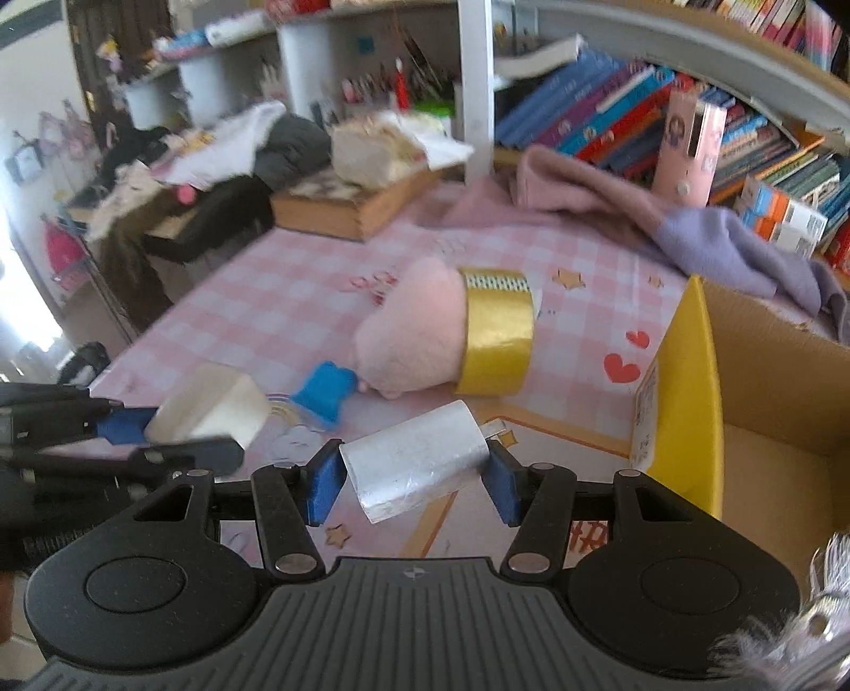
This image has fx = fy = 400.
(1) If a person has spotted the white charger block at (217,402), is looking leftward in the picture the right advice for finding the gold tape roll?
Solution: No.
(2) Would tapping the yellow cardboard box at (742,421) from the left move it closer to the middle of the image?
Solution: No.
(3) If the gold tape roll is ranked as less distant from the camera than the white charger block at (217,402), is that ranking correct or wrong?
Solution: Wrong.
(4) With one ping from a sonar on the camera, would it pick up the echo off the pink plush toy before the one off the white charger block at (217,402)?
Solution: No.
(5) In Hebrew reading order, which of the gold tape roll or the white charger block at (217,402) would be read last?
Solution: The white charger block.
